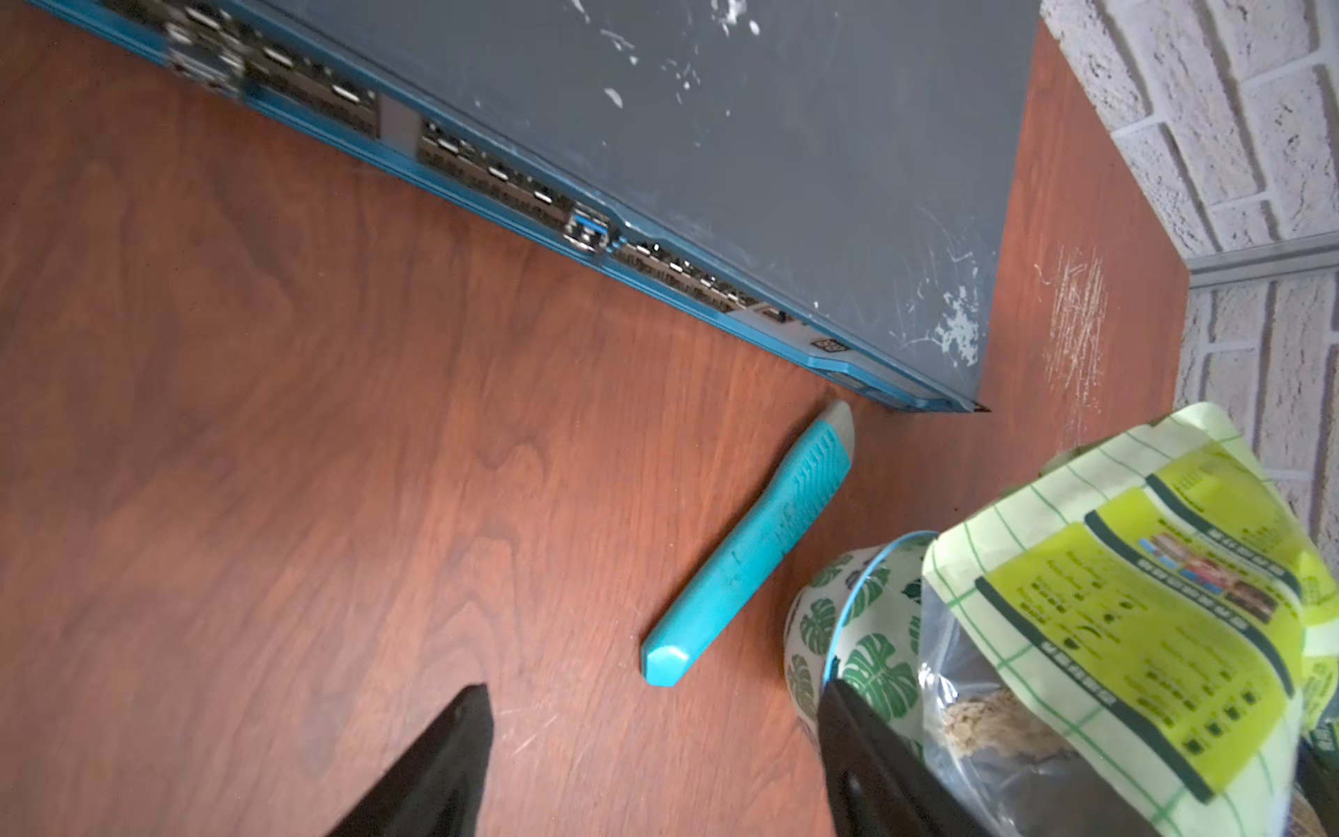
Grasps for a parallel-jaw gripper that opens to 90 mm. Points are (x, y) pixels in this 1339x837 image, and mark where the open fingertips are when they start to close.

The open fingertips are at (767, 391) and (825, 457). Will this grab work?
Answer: No

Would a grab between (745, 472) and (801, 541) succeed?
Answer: Yes

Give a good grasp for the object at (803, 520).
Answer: [[728, 495], [780, 566]]

